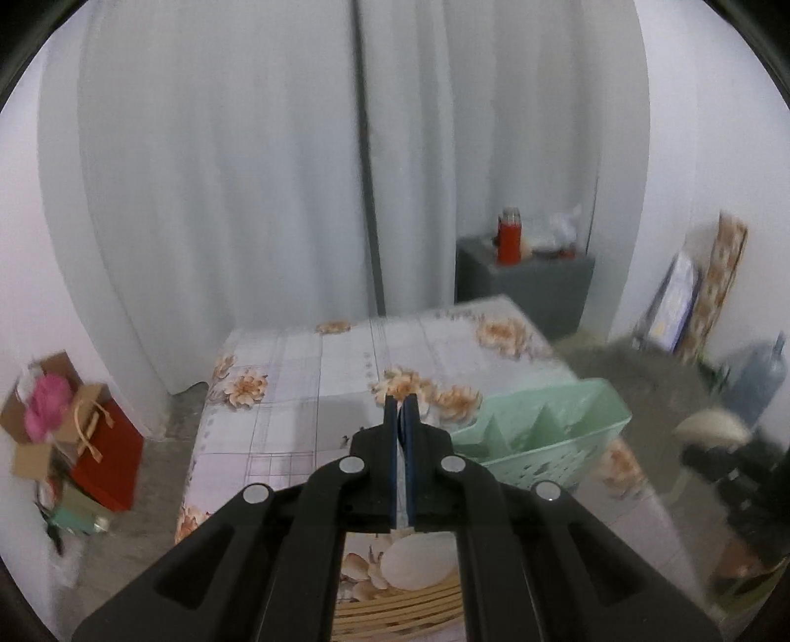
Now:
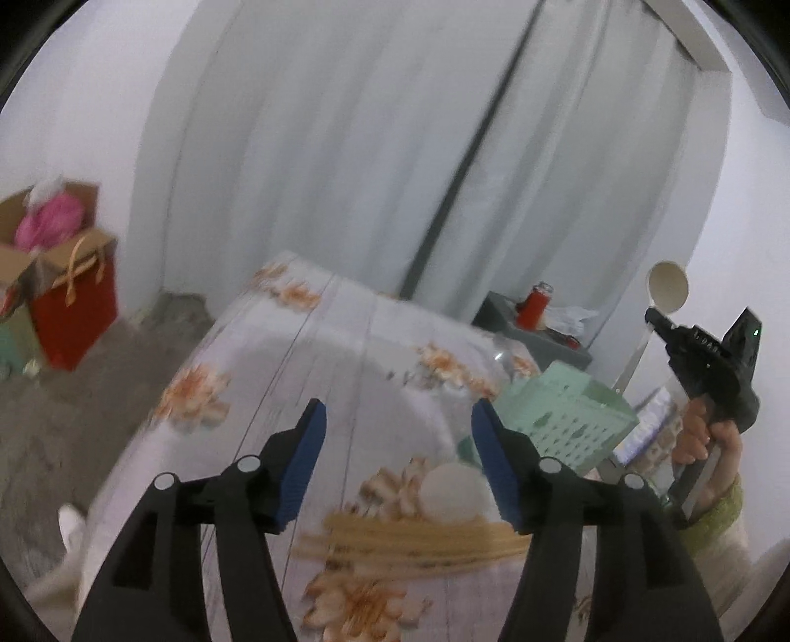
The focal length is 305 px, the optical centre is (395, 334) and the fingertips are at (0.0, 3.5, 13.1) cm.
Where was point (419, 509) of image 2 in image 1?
[390, 584]
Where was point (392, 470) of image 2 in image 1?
[358, 553]
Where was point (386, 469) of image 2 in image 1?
[352, 554]
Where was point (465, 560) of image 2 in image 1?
[442, 618]
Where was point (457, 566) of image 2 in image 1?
[435, 626]
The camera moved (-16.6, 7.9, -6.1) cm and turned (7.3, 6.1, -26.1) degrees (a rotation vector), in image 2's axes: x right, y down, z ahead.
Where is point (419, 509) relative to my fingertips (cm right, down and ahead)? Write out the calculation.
Match in image 1: (390, 584)
Lens distortion: too large to triangulate
Depth: about 25.4 cm
Right of the camera: about 2.3 cm
Down from the camera: about 16.7 cm
From the fingertips = (right, down, depth) - fingertips = (2.3, 16.7, 25.4) - (0.0, 3.5, 13.1) = (2.3, 13.2, 12.3) cm
Is that point where the fingertips would close? no
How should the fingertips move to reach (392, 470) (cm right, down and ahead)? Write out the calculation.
Match in image 1: (358, 553)
Lens distortion: too large to triangulate
Depth: about 28.4 cm
Right of the camera: about -0.3 cm
Down from the camera: about 13.7 cm
From the fingertips = (right, down, depth) - fingertips = (-0.3, 13.7, 28.4) - (0.0, 3.5, 13.1) = (-0.3, 10.2, 15.3) cm
Is that point where the fingertips would close? no
